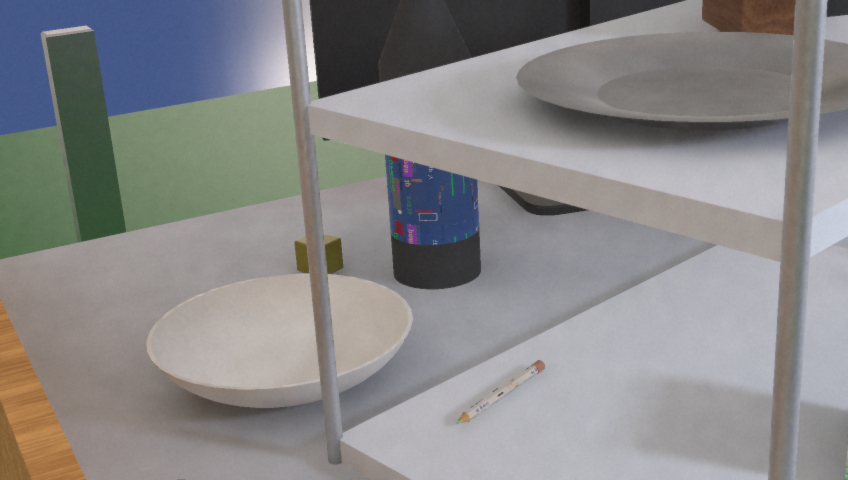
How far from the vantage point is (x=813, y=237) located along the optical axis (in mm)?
450

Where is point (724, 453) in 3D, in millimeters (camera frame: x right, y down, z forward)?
(177, 126, 688)

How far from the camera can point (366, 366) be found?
0.771 m

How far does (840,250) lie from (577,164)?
0.520 meters

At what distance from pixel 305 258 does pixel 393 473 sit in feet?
1.175

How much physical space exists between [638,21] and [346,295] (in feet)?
0.989

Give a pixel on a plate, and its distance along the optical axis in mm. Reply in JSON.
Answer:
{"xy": [684, 79], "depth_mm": 638}

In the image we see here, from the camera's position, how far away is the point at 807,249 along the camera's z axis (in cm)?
43.8

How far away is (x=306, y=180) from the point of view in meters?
0.664

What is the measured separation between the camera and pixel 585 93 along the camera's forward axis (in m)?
0.611

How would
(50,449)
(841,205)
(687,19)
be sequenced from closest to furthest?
(841,205)
(50,449)
(687,19)

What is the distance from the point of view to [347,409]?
797mm

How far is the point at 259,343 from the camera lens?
2.921 ft

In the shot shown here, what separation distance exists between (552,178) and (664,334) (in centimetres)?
34.5

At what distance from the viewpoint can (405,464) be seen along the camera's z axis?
697 mm

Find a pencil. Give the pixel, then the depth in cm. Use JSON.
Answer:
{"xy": [501, 392], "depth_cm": 76.0}

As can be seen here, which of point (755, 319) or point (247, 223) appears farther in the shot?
point (247, 223)

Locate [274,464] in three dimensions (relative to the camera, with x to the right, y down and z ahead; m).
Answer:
(-0.094, 0.142, 0.737)

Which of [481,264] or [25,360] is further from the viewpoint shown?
[481,264]
